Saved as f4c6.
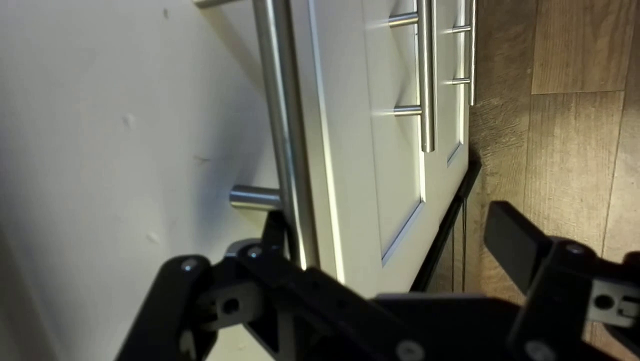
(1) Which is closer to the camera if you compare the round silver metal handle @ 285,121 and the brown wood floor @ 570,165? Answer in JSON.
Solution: {"answer": "round silver metal handle"}
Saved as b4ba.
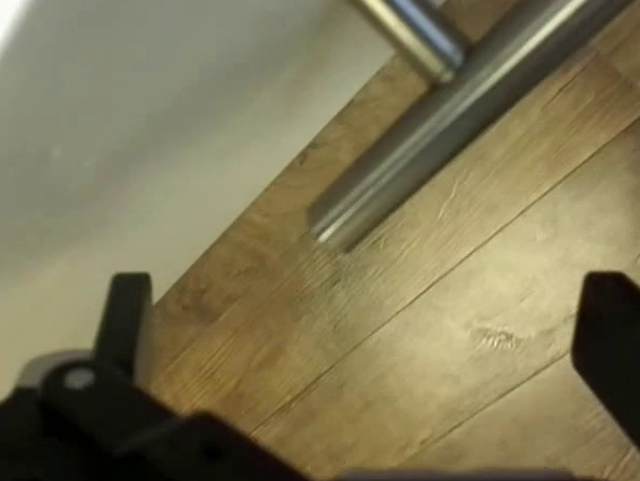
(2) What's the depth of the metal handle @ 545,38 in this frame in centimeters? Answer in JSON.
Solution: {"answer_cm": 13.3}
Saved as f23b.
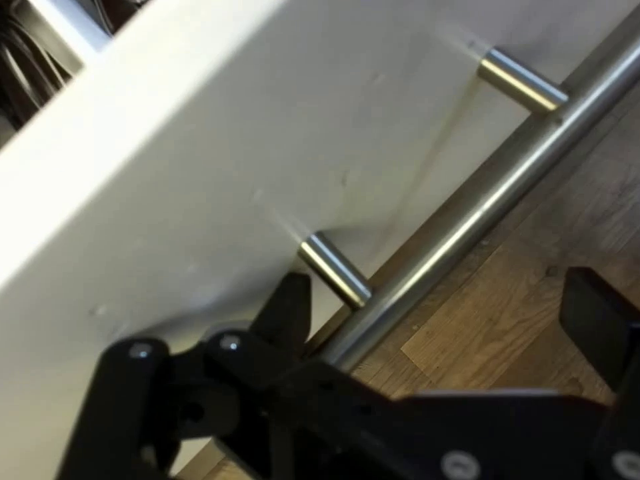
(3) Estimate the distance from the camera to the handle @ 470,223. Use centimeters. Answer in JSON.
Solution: {"answer_cm": 12.3}
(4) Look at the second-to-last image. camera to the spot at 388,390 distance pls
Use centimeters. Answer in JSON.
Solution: {"answer_cm": 117.3}
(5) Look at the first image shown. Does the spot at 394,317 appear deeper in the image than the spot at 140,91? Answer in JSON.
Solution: {"answer": false}
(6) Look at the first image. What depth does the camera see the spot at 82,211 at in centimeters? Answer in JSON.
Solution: {"answer_cm": 9.8}
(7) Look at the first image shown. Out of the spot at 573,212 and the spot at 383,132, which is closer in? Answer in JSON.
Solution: {"answer": "spot at 383,132"}
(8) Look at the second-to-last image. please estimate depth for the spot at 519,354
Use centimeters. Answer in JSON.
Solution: {"answer_cm": 107.9}
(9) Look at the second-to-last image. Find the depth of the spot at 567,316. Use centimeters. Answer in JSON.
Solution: {"answer_cm": 104.2}
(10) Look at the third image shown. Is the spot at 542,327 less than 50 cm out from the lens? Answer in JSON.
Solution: {"answer": false}
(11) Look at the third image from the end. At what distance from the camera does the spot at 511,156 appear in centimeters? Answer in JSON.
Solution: {"answer_cm": 93.5}
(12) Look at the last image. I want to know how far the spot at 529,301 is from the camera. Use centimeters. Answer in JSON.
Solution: {"answer_cm": 94.3}
